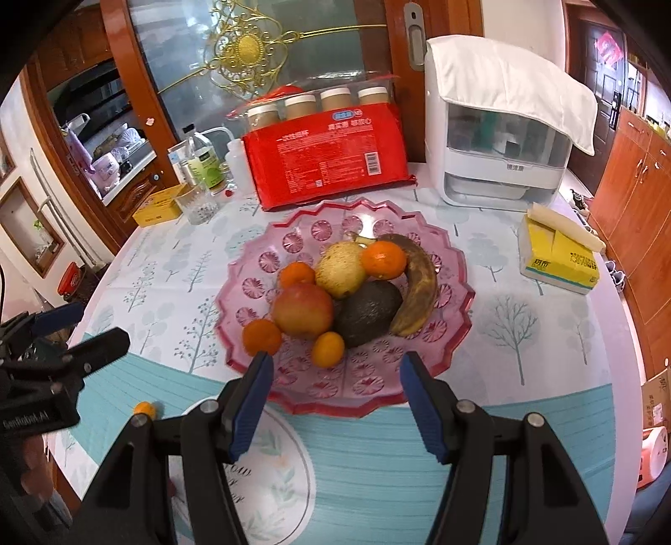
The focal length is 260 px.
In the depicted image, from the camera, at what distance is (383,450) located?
217mm

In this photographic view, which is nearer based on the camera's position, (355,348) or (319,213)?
(355,348)

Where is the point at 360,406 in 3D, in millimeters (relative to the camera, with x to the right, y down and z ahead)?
(19, 92, 183)

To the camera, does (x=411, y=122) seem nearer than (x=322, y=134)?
No

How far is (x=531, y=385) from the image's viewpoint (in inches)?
8.57

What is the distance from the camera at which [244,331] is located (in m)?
0.239

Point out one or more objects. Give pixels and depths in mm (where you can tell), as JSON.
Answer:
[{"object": "yellowish pear", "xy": [341, 268], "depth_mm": 277}, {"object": "pink glass dish", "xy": [368, 387]}, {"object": "dark avocado", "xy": [365, 312], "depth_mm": 256}, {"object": "apple", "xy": [303, 309], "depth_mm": 254}, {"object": "browned banana", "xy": [416, 286], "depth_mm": 250}, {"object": "white appliance", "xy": [501, 125], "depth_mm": 266}]

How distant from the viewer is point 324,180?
1.384 feet

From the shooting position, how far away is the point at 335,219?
34.9cm

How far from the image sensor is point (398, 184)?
465 mm

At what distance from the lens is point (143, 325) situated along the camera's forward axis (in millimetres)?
359

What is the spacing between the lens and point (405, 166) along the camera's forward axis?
1.402 feet

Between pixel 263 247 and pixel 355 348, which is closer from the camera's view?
pixel 355 348

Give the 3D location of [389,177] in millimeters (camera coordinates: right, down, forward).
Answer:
(97, -203, 430)

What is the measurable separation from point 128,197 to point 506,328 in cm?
176.6

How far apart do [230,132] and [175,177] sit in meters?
0.355

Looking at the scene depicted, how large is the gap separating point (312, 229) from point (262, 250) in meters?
0.076

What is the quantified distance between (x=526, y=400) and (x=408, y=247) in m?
0.229
